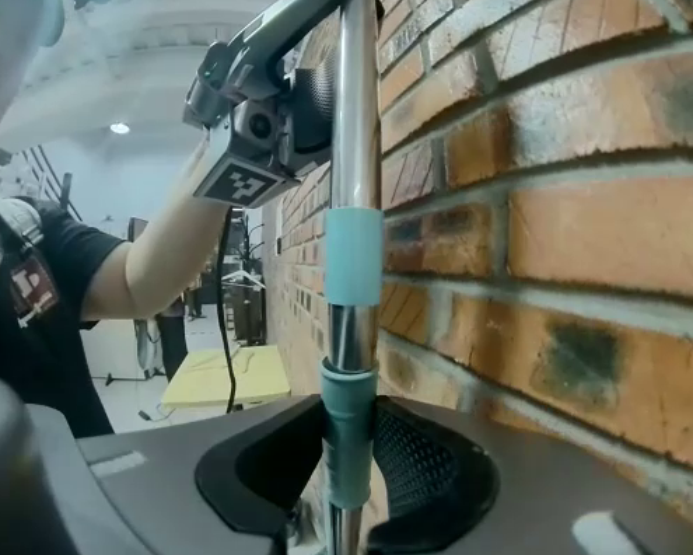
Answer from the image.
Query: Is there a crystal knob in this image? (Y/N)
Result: N
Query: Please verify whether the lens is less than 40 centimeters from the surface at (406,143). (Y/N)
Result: Y
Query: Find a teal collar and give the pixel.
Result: (343,415)
